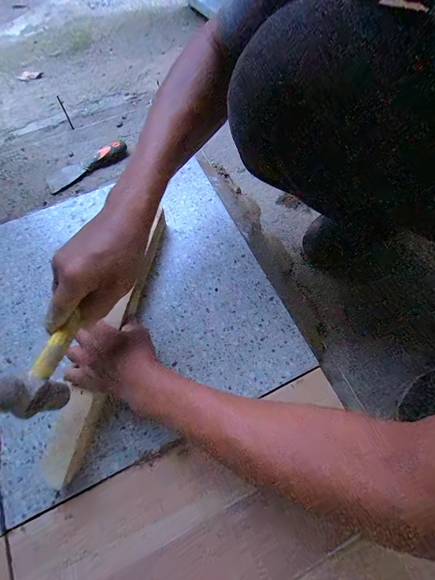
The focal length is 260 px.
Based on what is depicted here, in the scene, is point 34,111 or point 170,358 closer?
point 170,358

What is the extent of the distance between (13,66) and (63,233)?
0.881 metres

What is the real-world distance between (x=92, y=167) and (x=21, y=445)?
55.8 cm

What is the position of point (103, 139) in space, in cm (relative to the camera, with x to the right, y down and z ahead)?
(-29.3, -38.6, 62.6)

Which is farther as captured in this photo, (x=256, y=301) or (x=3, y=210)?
(x=3, y=210)

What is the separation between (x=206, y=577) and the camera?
335mm

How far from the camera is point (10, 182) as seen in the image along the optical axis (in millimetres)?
574

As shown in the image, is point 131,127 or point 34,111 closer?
point 131,127

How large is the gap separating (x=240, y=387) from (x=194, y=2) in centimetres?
162.4

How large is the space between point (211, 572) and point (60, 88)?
1201 millimetres

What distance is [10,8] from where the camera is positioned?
103.4cm

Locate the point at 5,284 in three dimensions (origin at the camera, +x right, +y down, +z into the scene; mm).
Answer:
(-396, -11, 455)

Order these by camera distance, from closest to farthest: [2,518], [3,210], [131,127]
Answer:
[2,518] → [3,210] → [131,127]

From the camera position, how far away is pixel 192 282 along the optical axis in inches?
18.25

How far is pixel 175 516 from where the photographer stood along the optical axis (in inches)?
14.09

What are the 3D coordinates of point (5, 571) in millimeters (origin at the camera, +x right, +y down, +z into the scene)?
(-275, 363, 330)

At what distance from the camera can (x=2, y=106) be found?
761 mm

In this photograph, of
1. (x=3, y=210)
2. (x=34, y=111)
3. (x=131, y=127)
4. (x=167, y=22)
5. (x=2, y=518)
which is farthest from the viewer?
(x=167, y=22)

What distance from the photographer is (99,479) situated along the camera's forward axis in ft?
1.193

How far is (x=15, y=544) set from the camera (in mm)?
340

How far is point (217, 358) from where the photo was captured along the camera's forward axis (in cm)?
42.2

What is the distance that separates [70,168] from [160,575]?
0.758 meters

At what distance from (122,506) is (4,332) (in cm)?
33.4
